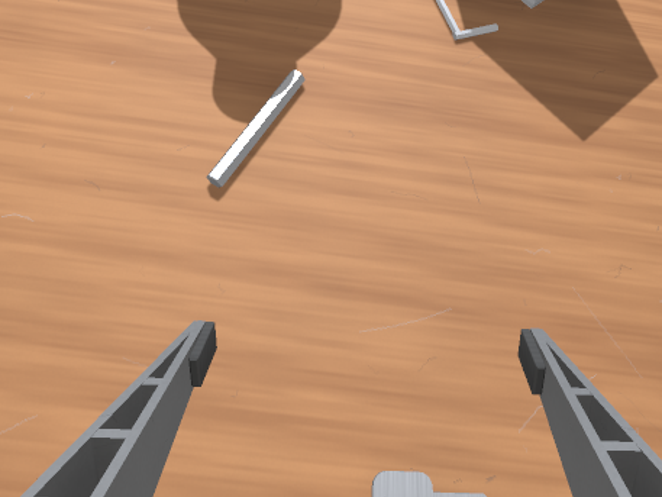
Could you work out how far sideways the hand has to go to line up with the driver bit located at 255,129? A rough figure will do. Reply in plain English.
=> The sideways correction needed to align the end effector with the driver bit located at 255,129 is 5 cm left.
wrist view, how much up or down to line the jaws with the driver bit located at 255,129? A rough figure will do. Reply in plain English.
=> Aligning the fingers with the driver bit located at 255,129, as seen in the wrist camera, takes a vertical move of 3 cm up.
Do we move right or left to line up with the hex key located at 443,6? Reply in plain English.
=> In the photo, the hex key located at 443,6 is found to the right of the gripper.
how much to nudge the hand left or right for point 559,170
A rough figure will do. Reply in plain English.
=> To line the gripper up with point 559,170, it needs to move 8 cm right.
Verify: TCP axis passes within 5 cm of point 577,118. Yes or no?
=> no
